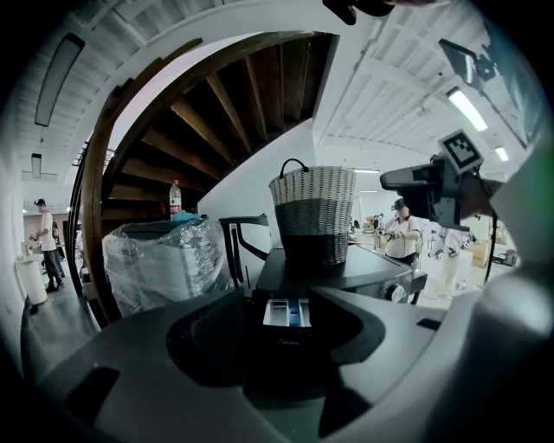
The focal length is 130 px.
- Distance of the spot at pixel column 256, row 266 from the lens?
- 129.4cm from the camera.
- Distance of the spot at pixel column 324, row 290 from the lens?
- 8.2cm from the camera.
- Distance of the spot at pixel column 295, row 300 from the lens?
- 38.3cm from the camera.
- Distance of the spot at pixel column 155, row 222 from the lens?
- 50.0cm from the camera.
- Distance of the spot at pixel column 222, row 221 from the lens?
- 126.3cm from the camera.
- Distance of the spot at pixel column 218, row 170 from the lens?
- 165.6cm from the camera.
